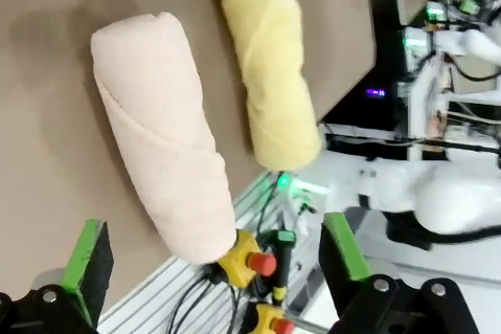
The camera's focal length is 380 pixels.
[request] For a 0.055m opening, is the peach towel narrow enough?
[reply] No
